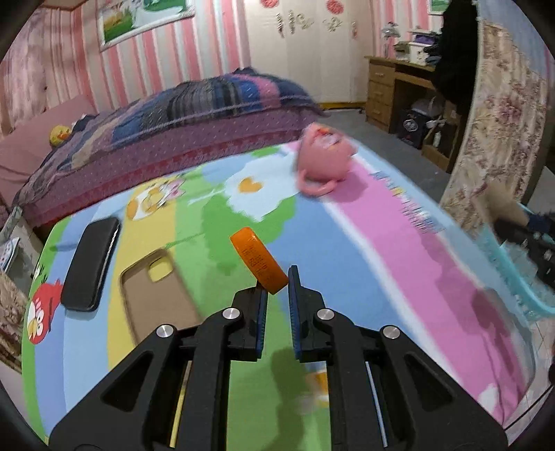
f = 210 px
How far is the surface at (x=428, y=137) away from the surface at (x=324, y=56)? roughly 148.4 cm
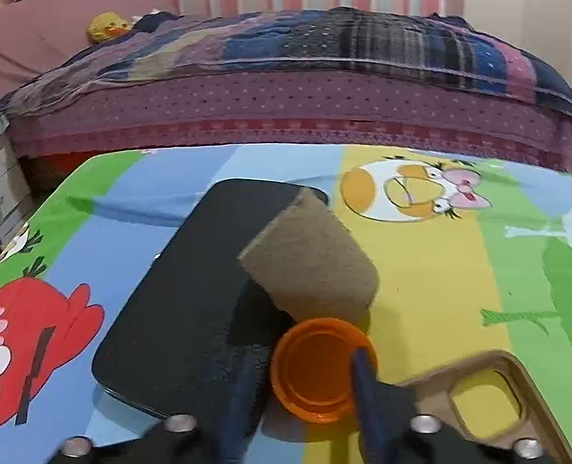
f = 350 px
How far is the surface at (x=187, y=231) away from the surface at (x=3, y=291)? roughly 15.6 cm
